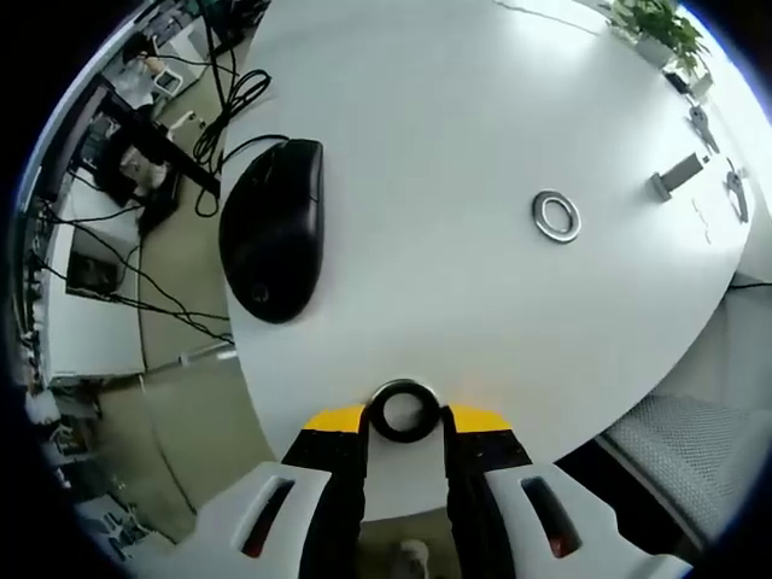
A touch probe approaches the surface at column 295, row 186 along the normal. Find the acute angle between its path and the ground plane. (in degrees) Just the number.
84

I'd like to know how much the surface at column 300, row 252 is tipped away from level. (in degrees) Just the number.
21

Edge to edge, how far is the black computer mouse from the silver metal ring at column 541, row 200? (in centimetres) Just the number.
12.8

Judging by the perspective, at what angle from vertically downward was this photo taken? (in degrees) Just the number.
10

